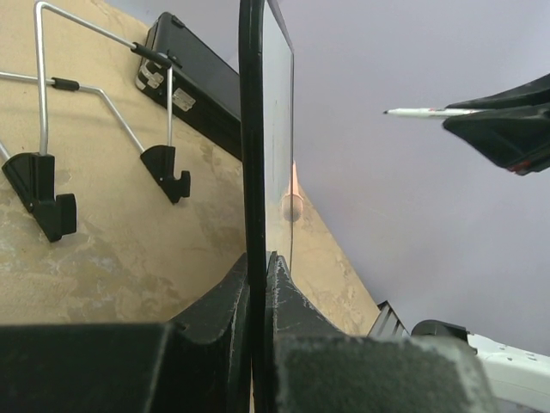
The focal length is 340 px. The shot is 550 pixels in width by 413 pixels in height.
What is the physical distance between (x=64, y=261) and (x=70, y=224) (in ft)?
0.102

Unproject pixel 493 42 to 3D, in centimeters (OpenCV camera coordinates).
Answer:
(40.3, -31.4, 62.5)

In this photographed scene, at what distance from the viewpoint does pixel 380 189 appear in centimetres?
73.8

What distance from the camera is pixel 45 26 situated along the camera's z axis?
1.321 feet

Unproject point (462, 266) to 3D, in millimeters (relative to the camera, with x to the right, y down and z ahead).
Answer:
(370, 116, 675)

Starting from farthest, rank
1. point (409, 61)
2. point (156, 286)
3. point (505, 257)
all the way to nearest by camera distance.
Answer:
1. point (409, 61)
2. point (505, 257)
3. point (156, 286)

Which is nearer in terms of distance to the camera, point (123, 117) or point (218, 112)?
point (123, 117)

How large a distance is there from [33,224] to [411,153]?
2.168 feet

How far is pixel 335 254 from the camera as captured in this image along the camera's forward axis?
69.8 cm

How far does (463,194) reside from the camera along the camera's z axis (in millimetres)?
665

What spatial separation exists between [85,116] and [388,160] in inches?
22.69

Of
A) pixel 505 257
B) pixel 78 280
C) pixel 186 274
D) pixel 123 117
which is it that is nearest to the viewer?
pixel 78 280

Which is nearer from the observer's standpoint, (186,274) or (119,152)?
(186,274)

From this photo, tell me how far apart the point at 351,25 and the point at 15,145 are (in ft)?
2.296

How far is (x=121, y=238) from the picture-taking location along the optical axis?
310 mm

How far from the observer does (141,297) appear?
0.290 meters

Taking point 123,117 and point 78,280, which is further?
point 123,117

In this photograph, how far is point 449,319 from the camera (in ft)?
2.276

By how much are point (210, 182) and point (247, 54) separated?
411mm

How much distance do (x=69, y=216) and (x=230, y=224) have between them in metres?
0.231

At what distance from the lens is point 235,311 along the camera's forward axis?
3.42 inches

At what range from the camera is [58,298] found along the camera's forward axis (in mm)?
238

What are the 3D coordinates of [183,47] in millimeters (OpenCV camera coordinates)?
(-157, -261, 539)
